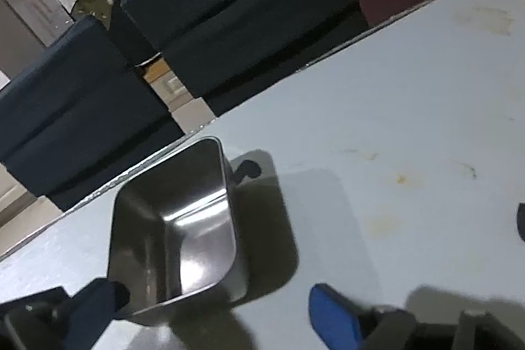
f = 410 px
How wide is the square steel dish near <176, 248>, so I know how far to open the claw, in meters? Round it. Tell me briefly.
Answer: Edge to edge, the square steel dish near <176, 248> spans 0.09 meters.
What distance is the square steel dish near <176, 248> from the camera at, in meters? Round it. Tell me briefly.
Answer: Along the camera's viewing axis, the square steel dish near <176, 248> is 0.32 meters out.
